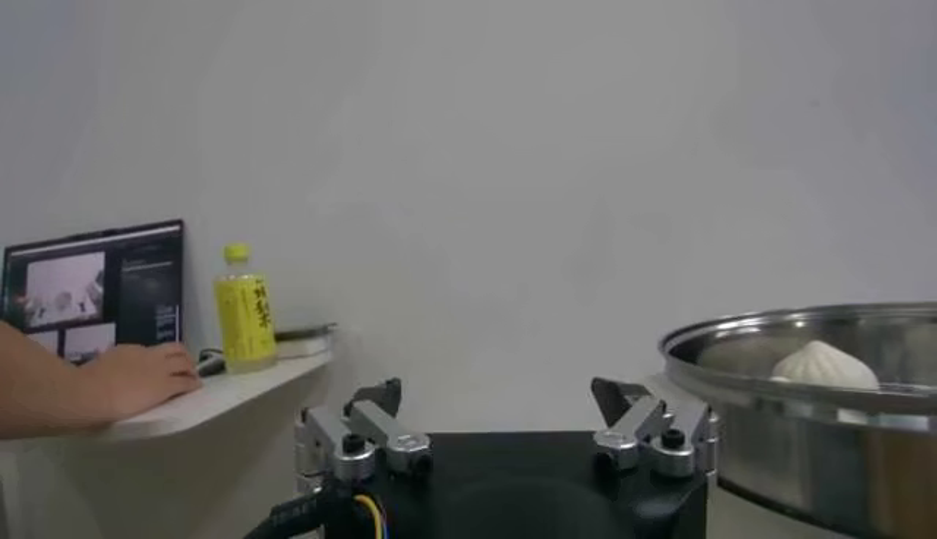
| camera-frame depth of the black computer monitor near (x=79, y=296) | 824 millimeters. |
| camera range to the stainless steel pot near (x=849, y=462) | 228 millimeters. |
